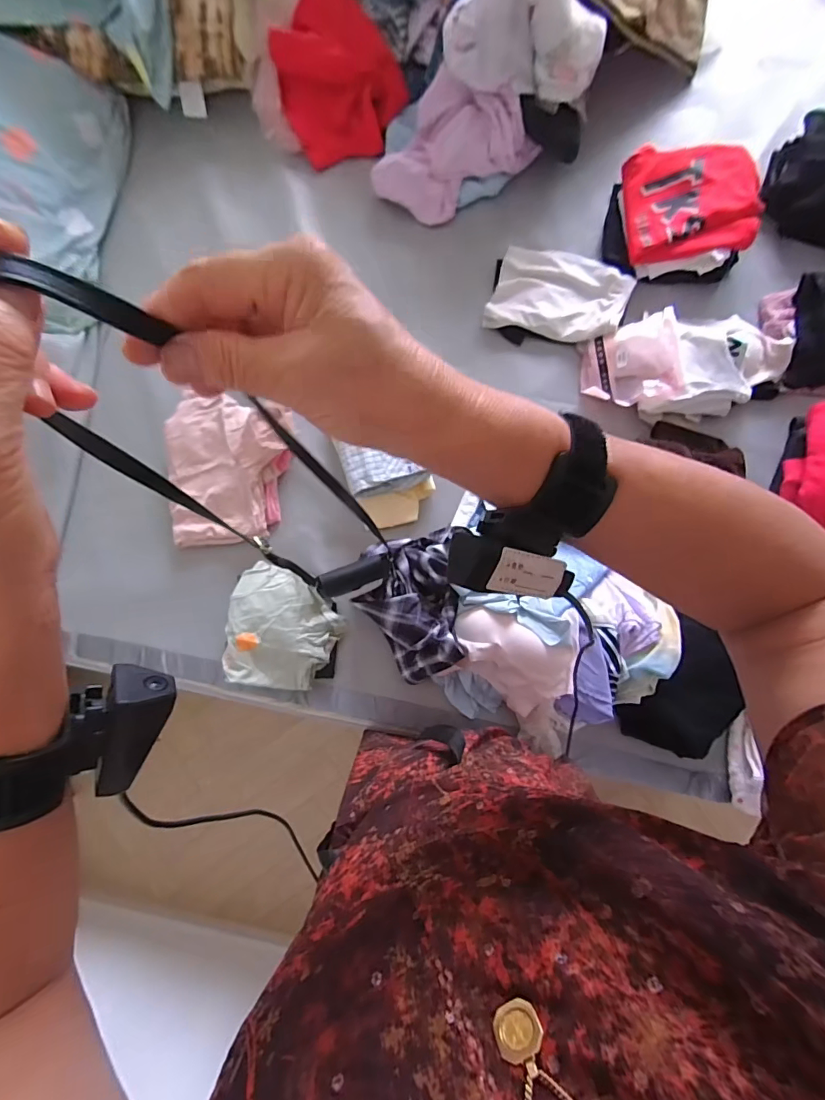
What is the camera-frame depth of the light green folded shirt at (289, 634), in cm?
88.5
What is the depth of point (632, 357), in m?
0.856
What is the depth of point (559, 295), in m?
0.889
